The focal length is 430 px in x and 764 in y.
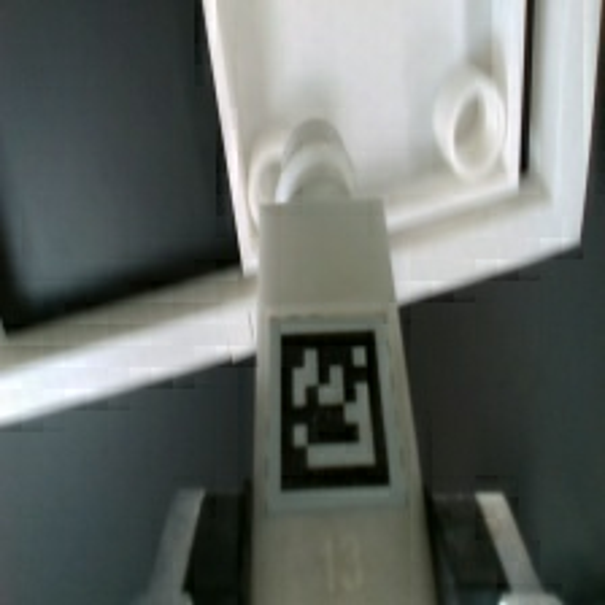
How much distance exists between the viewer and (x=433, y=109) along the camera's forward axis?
26.4cm

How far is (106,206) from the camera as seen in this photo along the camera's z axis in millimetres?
269

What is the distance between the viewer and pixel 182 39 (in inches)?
9.71

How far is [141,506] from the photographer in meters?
0.33

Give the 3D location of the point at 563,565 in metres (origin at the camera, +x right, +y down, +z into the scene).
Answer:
(0.233, 0.137, 0.389)

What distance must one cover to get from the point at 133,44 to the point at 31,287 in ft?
0.39

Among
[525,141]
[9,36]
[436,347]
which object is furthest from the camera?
[436,347]

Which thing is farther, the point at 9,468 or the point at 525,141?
the point at 9,468

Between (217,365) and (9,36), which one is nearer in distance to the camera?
(9,36)

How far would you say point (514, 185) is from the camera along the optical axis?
0.827ft

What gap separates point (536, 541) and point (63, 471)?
390 millimetres

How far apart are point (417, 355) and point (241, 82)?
16.5cm

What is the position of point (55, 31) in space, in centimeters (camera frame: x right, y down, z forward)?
(-14.2, -8.5, 24.1)

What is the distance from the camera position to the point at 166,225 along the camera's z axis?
275 millimetres

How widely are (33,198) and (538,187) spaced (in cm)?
31.4

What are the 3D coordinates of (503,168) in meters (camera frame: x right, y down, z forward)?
(0.116, -0.043, 0.252)

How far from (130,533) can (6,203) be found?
16.3 cm

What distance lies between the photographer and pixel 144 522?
0.34 meters

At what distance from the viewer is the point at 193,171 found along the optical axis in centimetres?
26.7

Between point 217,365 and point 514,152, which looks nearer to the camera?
point 514,152

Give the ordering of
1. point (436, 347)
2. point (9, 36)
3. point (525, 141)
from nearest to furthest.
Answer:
1. point (9, 36)
2. point (525, 141)
3. point (436, 347)

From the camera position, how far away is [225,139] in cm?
24.4

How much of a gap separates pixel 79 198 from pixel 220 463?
143mm
